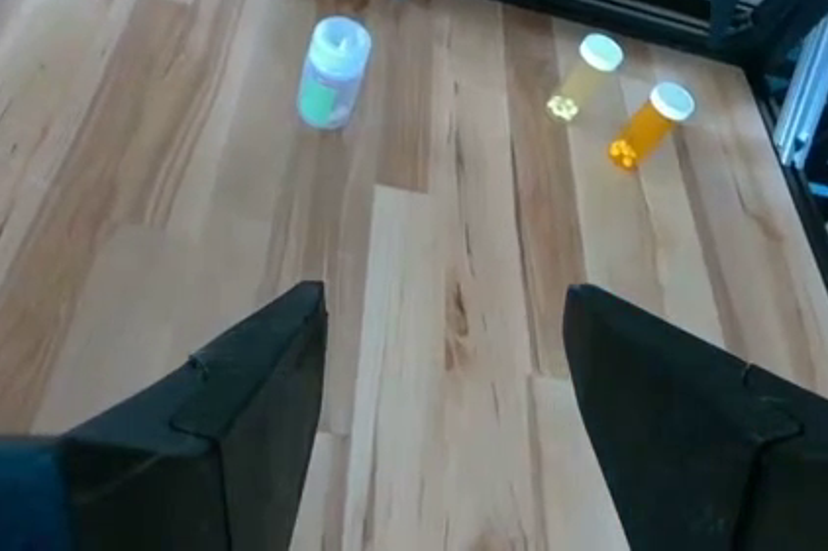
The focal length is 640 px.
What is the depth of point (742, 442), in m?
0.061
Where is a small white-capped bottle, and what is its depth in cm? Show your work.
Location: (338, 57)
Edge pixels: (319, 128), (347, 18)
Size in pixels = sqrt((347 - 319)**2 + (128 - 18)**2) = 114 px
True size ~ 6.6 cm
Depth = focal length * true size / size in pixels = 640 * 6.6 / 114 = 37.1 cm
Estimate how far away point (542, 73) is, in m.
0.459
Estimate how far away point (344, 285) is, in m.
0.325
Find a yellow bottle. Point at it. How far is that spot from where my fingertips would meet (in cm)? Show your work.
Where the fingertips would meet: at (459, 314), depth ~ 11.0 cm
Yellow bottle: at (599, 61), depth ~ 39.2 cm
Ahead = object depth - fingertip depth = 39.2 - 11.0 = 28.2 cm
Right of the fingertips ~ 11.3 cm
Down from the fingertips ~ -10.6 cm
Straight-line distance = sqrt(ahead**2 + right**2 + down**2) = sqrt(28.2**2 + 11.3**2 + (-10.6)**2) = 32.2 cm
